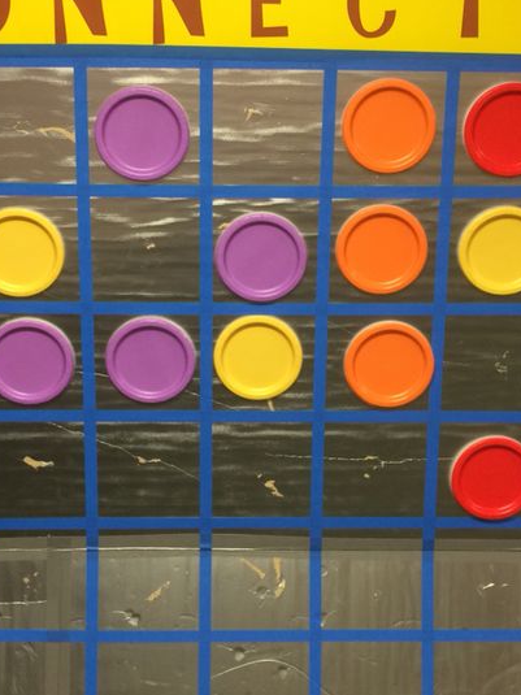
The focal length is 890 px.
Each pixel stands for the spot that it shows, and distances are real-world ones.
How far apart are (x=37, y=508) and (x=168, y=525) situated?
0.30m

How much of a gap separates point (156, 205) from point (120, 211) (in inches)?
3.1

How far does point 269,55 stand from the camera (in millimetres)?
1790

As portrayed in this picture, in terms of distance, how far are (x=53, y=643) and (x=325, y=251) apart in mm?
1073

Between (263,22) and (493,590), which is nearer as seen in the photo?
(263,22)

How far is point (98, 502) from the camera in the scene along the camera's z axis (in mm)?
2031

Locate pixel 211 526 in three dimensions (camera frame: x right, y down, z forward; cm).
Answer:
(-11, 40, 205)

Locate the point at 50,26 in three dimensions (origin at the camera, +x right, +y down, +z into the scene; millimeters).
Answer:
(-425, -648, 1763)

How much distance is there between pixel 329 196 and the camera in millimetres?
1880

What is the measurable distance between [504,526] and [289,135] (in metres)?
1.01

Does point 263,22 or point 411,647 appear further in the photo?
point 411,647

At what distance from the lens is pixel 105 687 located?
2.07 metres

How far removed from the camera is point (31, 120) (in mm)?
1813

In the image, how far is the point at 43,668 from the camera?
2060mm

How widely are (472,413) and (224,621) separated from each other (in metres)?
0.73

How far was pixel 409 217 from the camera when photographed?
74.5 inches

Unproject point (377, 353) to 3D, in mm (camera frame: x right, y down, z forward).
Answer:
(257, 13, 1972)

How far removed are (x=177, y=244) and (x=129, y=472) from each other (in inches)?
20.7

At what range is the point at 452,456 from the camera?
6.67 feet

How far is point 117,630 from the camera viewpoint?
2.06 meters
